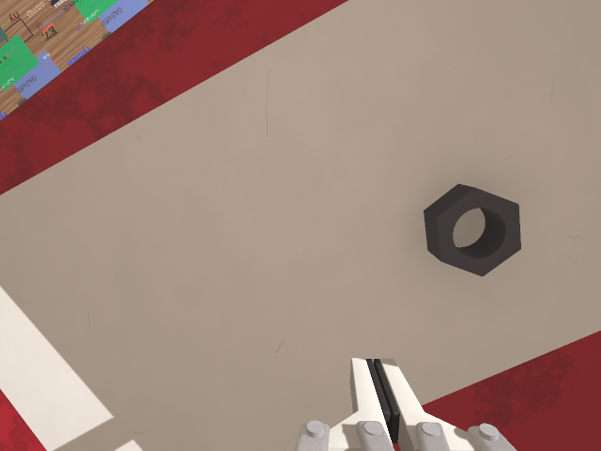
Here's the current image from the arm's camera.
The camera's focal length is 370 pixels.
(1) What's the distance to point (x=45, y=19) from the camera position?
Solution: 33.8 inches
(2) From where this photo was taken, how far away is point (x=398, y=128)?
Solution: 7.3 inches
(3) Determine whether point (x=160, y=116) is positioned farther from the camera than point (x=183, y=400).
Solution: Nope
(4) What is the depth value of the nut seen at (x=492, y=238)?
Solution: 7.3 inches
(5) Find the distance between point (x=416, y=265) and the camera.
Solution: 7.9 inches
